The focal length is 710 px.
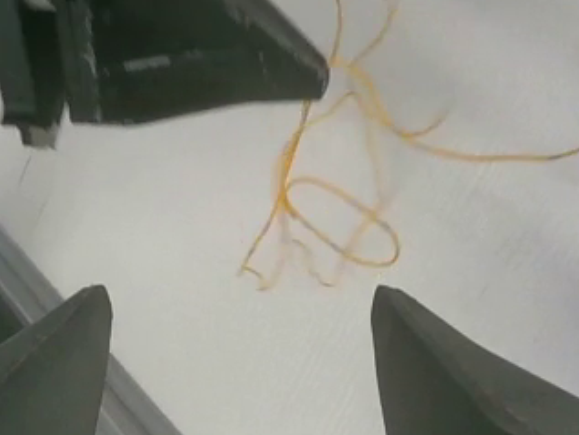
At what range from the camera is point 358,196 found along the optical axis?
0.424m

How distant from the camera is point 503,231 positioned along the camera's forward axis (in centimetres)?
37.8

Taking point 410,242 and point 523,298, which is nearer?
point 523,298

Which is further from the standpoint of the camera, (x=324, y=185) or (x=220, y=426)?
(x=220, y=426)

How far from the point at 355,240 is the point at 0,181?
1.201ft

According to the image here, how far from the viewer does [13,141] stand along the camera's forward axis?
2.032 ft

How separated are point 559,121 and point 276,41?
0.613 feet

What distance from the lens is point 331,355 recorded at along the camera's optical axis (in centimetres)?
42.9

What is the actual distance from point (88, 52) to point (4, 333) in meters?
0.449

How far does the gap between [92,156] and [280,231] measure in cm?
19.0

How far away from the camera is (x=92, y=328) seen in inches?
4.94

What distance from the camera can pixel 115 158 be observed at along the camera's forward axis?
1.763ft

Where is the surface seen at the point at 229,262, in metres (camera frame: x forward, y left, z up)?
(0.474, 0.041, -0.030)

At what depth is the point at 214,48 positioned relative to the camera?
9.26 inches

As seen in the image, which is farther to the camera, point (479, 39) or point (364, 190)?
point (364, 190)

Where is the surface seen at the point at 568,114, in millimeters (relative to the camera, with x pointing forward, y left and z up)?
(363, -140, 52)

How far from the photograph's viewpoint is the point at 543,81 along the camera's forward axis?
0.371 m

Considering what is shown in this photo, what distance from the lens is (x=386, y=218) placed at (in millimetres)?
414

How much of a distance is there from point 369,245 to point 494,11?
5.71 inches

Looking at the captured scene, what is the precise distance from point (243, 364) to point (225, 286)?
0.175ft

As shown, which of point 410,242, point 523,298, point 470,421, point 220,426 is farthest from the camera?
point 220,426

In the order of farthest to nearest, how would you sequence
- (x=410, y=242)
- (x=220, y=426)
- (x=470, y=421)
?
(x=220, y=426) → (x=410, y=242) → (x=470, y=421)

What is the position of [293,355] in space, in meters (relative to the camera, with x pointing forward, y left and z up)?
(0.443, -0.002, -0.086)
